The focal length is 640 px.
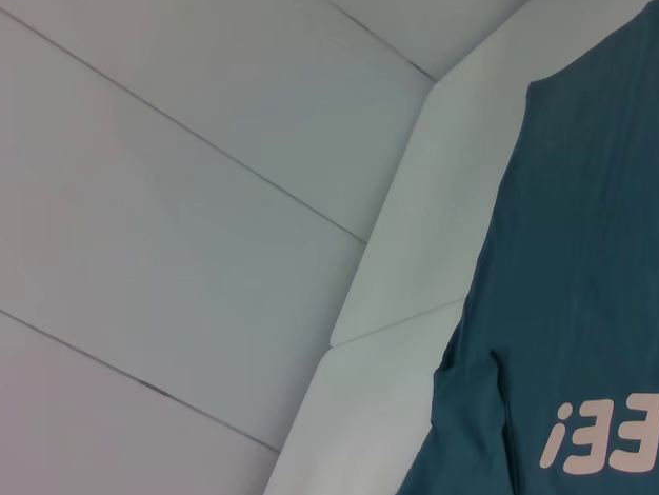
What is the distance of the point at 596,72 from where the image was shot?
69.9 cm

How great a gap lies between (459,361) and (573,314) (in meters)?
0.139

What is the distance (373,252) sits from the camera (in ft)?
3.492

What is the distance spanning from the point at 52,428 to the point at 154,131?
46.6cm

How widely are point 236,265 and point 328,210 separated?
0.657 ft

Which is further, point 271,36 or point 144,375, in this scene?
point 271,36

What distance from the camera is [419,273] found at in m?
0.849

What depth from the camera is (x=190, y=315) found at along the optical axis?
0.977 metres

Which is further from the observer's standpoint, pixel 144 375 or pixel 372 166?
pixel 372 166

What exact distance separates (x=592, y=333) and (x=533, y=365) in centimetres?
6.2

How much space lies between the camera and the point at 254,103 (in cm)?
110.5

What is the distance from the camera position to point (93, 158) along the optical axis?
97.6 cm

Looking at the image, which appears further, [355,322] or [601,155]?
[355,322]

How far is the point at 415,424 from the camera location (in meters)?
0.650

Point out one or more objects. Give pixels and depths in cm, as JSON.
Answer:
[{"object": "shirt", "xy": [582, 259], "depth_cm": 54.9}]

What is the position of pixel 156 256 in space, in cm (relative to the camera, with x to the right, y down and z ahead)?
(-26.4, 1.4, 97.8)

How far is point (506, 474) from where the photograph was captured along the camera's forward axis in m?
0.484

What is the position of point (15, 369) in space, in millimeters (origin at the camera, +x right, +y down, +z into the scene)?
(-422, 164, 868)
